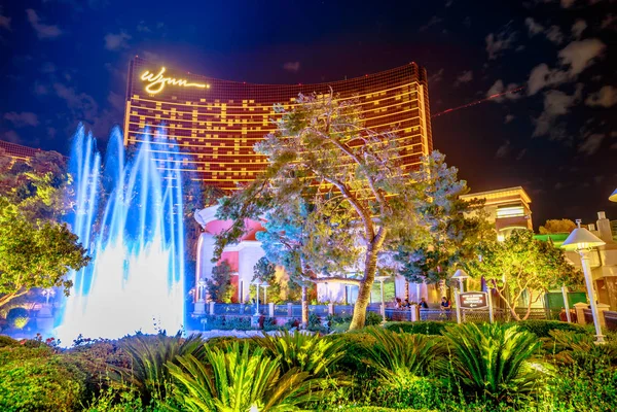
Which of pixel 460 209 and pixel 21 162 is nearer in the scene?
pixel 460 209

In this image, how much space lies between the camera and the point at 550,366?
17.9 feet

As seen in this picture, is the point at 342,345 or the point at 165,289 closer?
the point at 342,345

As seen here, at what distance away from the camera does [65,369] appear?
520 centimetres

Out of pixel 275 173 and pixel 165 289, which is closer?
pixel 275 173

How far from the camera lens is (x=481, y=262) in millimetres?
17453

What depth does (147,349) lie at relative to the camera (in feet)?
18.8

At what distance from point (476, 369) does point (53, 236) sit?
47.2 ft

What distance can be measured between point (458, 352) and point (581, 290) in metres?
25.4

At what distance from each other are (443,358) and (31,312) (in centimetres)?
3022

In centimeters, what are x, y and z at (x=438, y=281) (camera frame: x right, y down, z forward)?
(837, 487, 2578)

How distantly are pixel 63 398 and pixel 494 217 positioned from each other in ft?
129

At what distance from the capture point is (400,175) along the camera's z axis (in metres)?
14.2

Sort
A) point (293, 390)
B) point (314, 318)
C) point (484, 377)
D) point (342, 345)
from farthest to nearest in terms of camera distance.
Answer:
point (314, 318), point (342, 345), point (484, 377), point (293, 390)

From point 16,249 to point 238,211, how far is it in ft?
23.1

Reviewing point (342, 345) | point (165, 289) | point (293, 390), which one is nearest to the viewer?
point (293, 390)

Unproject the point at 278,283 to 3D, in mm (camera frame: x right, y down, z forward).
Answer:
(-2318, 5931, 30594)

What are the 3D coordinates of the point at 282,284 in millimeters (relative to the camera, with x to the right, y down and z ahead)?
(-2120, 6360, 32375)

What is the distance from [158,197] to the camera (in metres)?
40.5

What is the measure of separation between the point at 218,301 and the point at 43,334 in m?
12.3

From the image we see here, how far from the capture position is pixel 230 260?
1411 inches

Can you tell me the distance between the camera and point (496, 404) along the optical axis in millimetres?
5012

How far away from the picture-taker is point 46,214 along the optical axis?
102 ft
